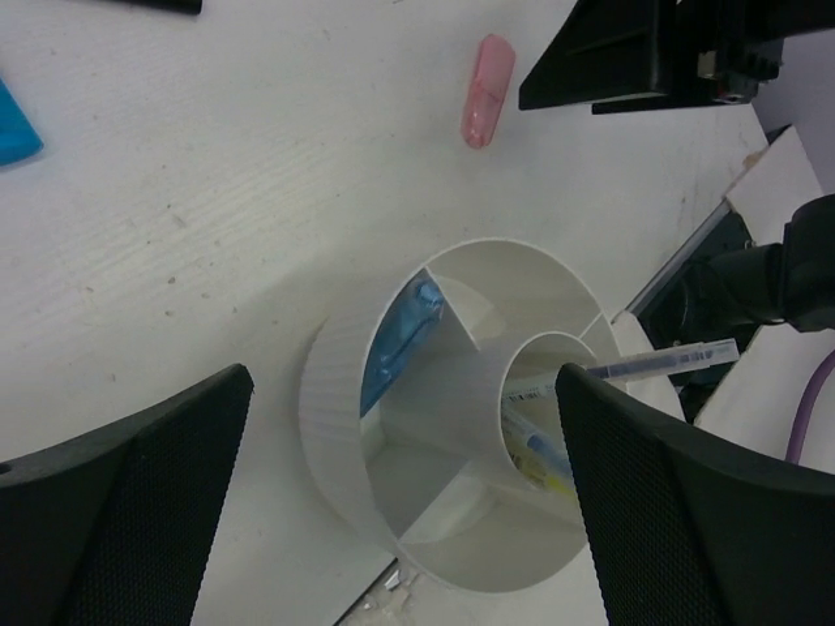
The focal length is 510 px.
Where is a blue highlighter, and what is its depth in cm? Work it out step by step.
Position in the image: (405, 331)
Edge pixels: (375, 331), (411, 357)
Size in pixels = sqrt((411 - 375)^2 + (357 - 331)^2) = 44 px
Physical size: about 1.7 cm
Distance = focal length * physical size / size in pixels = 510 * 1.7 / 44 = 19.7 cm
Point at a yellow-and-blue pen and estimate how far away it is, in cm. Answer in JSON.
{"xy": [547, 450], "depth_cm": 17.9}
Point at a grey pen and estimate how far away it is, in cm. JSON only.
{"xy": [666, 361], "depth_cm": 17.7}
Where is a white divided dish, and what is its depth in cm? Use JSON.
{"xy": [332, 404], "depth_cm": 19.8}
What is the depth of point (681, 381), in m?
0.428
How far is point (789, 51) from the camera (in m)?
0.556
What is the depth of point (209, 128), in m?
0.256
